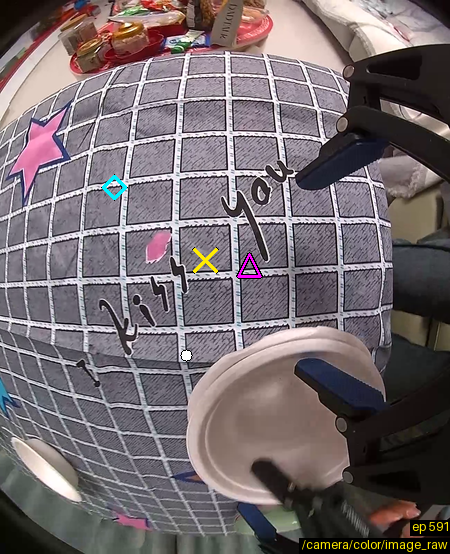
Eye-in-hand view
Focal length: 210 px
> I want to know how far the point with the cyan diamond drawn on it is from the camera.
5.4in.
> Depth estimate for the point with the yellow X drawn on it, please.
5.8in.
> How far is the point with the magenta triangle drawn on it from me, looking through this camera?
5.9in.
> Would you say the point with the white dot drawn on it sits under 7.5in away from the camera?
Yes.
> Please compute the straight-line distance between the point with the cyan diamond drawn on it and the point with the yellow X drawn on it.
3.7in.
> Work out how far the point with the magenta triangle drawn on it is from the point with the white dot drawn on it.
3.1in.
